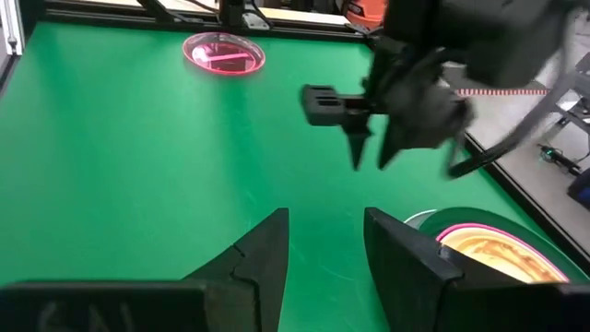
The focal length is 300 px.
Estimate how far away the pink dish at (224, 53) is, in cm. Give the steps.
Actual span: about 15.4 cm
Opposite edges: (183, 53), (263, 53)
Apparent span = 263 - 183 = 80 px
Distance = focal length * actual span / apparent span = 300 * 15.4 / 80 = 57.8 cm
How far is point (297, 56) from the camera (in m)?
0.65
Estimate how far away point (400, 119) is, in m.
0.27
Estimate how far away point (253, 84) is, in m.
0.54
